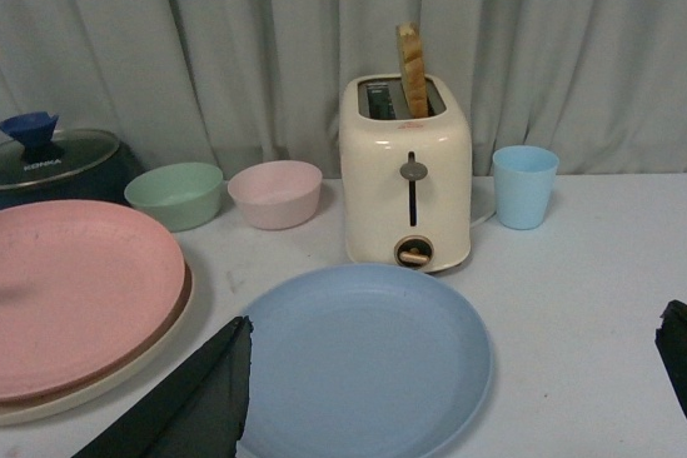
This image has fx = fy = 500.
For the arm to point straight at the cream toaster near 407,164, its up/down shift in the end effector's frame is 12.0 cm down.
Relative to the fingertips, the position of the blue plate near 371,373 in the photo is lower.
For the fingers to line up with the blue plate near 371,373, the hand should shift 2.8 cm left.
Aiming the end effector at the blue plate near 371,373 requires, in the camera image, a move down.
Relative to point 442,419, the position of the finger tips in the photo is higher.
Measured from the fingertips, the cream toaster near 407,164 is 35.0 cm away.
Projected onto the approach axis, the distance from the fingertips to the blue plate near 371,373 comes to 21.2 cm.
